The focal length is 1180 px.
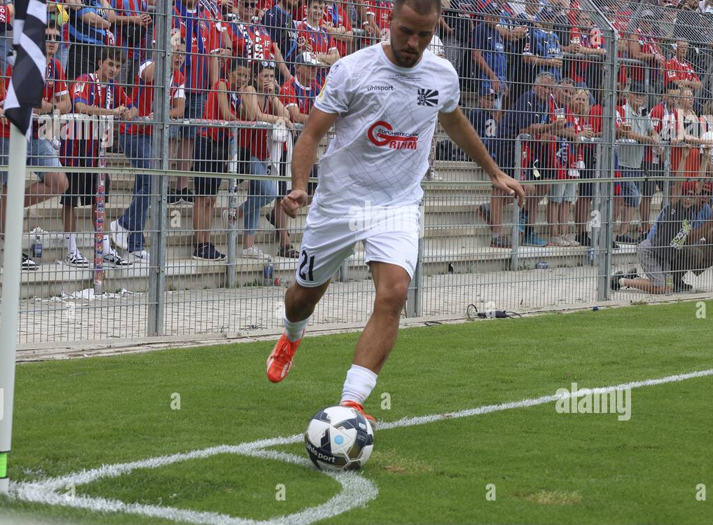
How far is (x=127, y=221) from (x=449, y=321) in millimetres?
3337

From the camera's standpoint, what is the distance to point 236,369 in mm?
8790

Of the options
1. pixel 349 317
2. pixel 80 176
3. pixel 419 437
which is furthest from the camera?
pixel 349 317

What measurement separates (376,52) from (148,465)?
2.66m

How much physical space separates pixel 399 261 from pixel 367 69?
1.12 metres

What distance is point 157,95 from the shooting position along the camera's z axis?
10.2 m

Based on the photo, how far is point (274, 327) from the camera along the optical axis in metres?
10.8

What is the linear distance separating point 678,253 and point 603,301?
5.13 feet

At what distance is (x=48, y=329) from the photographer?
10.0 meters

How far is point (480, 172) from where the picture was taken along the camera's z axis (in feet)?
44.0

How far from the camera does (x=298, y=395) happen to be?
7.82 m

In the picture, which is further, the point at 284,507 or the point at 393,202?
the point at 393,202

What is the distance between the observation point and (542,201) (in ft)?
42.4

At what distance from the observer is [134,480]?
5.61 meters

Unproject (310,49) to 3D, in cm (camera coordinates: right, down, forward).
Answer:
(-43, -198, 1100)

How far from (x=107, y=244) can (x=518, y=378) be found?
3.69 m

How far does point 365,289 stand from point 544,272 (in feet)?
6.75

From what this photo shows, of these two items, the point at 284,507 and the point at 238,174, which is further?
the point at 238,174

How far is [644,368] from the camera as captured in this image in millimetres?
9032

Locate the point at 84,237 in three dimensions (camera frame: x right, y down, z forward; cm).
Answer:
(-223, -20, 977)

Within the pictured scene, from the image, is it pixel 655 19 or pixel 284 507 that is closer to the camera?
pixel 284 507

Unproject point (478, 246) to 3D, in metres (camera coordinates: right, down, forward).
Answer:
(1.31, -0.17, 12.62)
